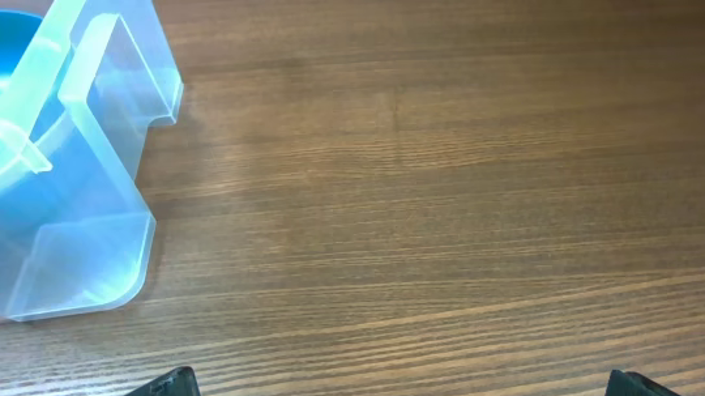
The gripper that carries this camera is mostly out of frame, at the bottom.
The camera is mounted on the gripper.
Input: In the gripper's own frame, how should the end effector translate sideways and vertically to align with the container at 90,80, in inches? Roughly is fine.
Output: left: 7 in, up: 2 in
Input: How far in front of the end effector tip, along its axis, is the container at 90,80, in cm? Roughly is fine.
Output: about 17 cm
